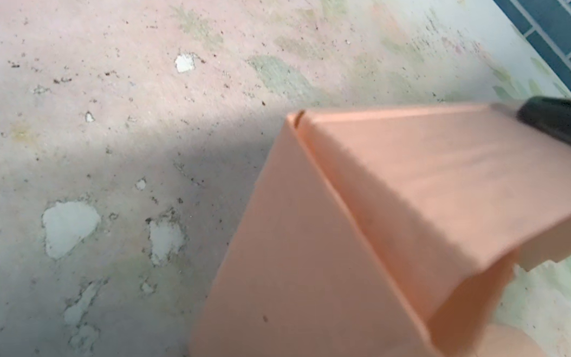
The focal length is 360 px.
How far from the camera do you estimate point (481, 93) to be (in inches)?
14.78

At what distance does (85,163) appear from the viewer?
0.477 ft

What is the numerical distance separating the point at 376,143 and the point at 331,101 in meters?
0.182

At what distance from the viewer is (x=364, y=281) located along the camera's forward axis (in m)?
0.057

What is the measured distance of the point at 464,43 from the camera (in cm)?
41.6

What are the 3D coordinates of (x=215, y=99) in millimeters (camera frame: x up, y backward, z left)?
(39, -195, 38)

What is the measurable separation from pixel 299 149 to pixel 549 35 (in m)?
0.685

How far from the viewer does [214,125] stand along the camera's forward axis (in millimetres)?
187

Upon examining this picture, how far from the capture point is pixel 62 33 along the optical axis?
0.166 m

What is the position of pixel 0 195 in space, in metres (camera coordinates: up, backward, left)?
(-0.006, -0.125, 0.102)

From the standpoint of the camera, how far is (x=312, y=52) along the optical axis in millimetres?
260

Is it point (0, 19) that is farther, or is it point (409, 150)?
point (0, 19)

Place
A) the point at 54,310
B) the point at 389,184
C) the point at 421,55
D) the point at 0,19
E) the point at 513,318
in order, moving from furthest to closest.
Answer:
the point at 421,55
the point at 513,318
the point at 0,19
the point at 54,310
the point at 389,184

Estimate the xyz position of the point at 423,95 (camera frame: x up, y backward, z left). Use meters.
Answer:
(0.065, -0.314, -0.116)

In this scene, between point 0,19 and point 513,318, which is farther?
point 513,318

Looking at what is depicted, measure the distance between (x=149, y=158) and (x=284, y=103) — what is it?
91mm

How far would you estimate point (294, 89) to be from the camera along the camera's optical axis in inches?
9.14

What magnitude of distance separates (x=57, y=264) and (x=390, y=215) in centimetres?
12.2

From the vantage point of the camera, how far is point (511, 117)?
0.331ft

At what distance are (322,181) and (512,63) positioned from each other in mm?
508

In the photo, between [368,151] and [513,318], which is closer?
[368,151]

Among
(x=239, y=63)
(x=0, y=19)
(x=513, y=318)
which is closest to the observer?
(x=0, y=19)

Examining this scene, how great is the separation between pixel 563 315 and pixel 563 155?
0.249 metres
